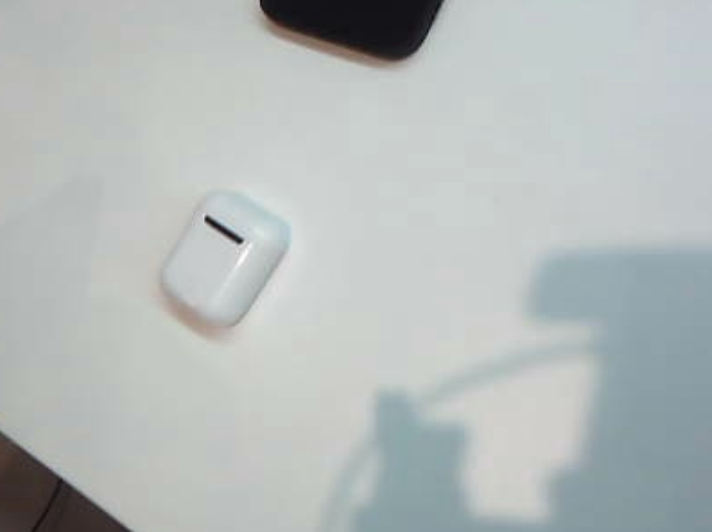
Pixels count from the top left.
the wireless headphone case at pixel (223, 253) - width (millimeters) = 44
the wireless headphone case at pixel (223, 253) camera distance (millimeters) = 348
